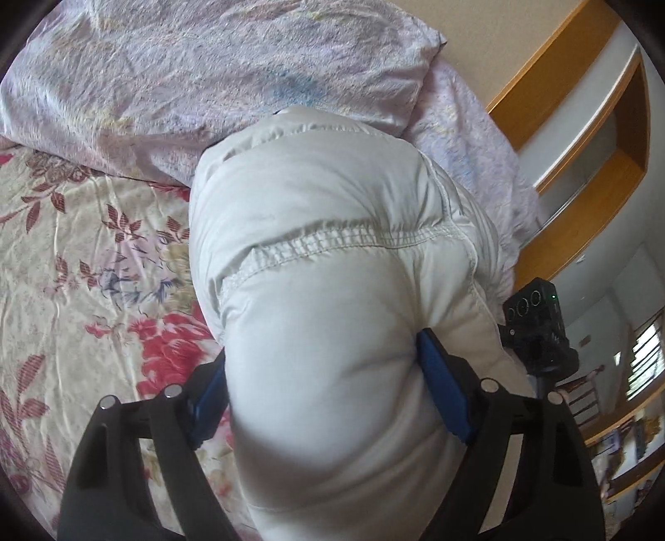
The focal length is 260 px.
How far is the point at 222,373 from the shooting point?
84 millimetres

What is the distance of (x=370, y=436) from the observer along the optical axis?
6.9cm

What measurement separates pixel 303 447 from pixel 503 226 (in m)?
0.510

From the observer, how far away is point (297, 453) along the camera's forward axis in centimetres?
6.7

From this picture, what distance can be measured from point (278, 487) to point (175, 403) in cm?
4.7

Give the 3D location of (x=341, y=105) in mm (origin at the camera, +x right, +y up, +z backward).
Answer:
(12, 184, -241)

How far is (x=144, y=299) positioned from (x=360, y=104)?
0.285m

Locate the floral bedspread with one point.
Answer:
(83,271)

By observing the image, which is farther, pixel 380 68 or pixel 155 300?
pixel 380 68

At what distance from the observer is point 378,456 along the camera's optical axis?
0.066 m

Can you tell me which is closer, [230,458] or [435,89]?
[230,458]

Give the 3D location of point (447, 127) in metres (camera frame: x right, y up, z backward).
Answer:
(0.167, 0.207, -0.297)

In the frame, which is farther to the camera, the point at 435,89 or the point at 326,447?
the point at 435,89

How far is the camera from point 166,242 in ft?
0.619

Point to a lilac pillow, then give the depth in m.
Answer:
(187, 75), 0.166 m

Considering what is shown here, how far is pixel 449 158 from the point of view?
12.62 inches

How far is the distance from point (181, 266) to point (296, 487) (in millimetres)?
182

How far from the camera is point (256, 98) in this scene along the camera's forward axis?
0.684ft

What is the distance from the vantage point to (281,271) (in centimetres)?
8.5
